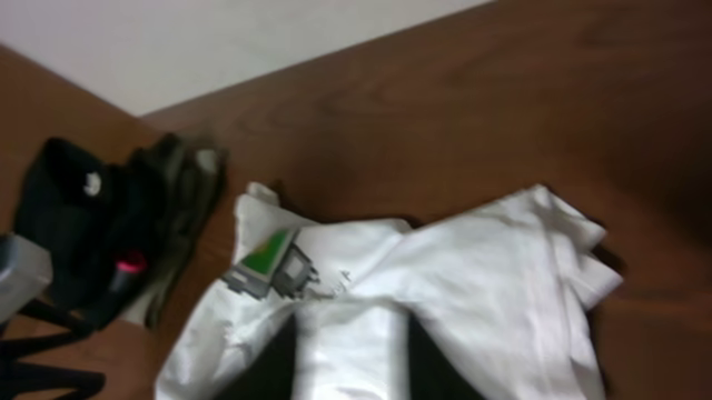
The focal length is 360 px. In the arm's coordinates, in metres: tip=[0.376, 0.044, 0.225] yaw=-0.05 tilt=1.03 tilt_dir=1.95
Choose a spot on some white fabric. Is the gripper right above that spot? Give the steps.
White fabric: pixel (495, 273)
Going straight down, the gripper lands at: (526, 362)
Error right in the picture ≈ -0.006 m
Error up in the picture ≈ 0.059 m
Picture right, in the arm's axes = (cos(yaw), sin(yaw)) = (cos(-0.05), sin(-0.05)) = (0.999, -0.050)
Picture up, in the arm's axes = (-sin(yaw), cos(yaw)) = (0.050, 0.999)
Move = error right · picture right + error up · picture up = -0.006 · (0.999, -0.050) + 0.059 · (0.050, 0.999) = (-0.003, 0.059) m
New position = tip + move = (0.376, 0.044) + (-0.003, 0.059) = (0.373, 0.103) m
Length of the move = √((-0.003)² + 0.059²) = 0.059 m
Lined up (within 0.02 m)? 0.059 ≥ 0.02, so no
